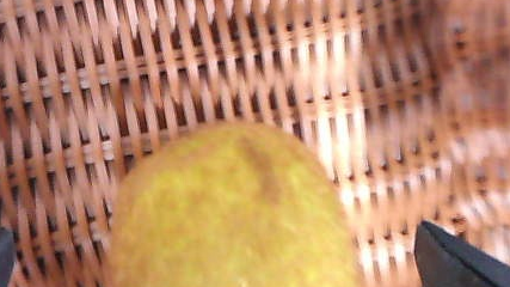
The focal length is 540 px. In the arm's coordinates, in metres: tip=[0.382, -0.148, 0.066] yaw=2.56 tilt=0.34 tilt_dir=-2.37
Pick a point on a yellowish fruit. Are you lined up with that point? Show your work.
Yellowish fruit: pixel (238, 266)
Going straight down, the gripper lands at: (221, 240)
Error right in the image ~ 0.001 m
Error up in the image ~ 0.000 m
Image right, in the arm's axes = (cos(yaw), sin(yaw)) = (cos(2.56), sin(2.56)) = (-0.836, 0.549)
Image up, in the arm's axes = (-sin(yaw), cos(yaw)) = (-0.549, -0.836)
Move = error right * image right + error up * image up = 0.001 * (-0.836, 0.549) + 0.000 * (-0.549, -0.836) = (-0.001, 0.001) m
New position = tip + move = (0.382, -0.148) + (-0.001, 0.001) = (0.381, -0.147) m
Distance to move = sqrt((-0.001)**2 + 0.001**2) = 0.001 m
Lined up (within 0.02 m)? 0.001 < 0.02, so yes
